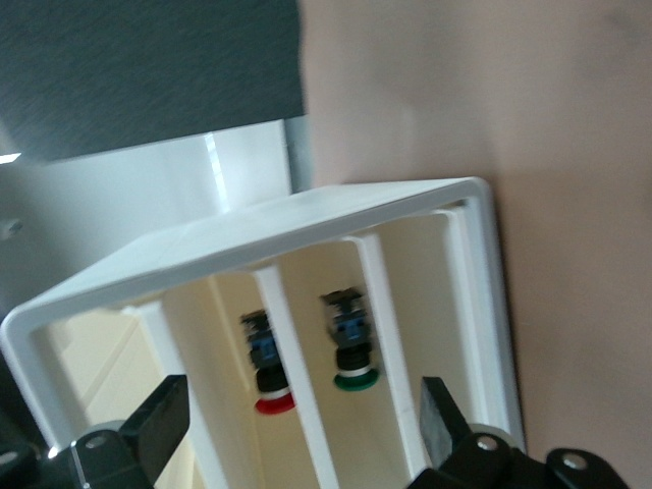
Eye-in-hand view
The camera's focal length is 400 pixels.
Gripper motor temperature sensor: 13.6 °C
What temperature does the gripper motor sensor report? 13.6 °C
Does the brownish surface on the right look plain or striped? Plain
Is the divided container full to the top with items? No
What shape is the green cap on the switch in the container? Round
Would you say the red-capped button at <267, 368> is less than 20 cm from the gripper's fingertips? yes
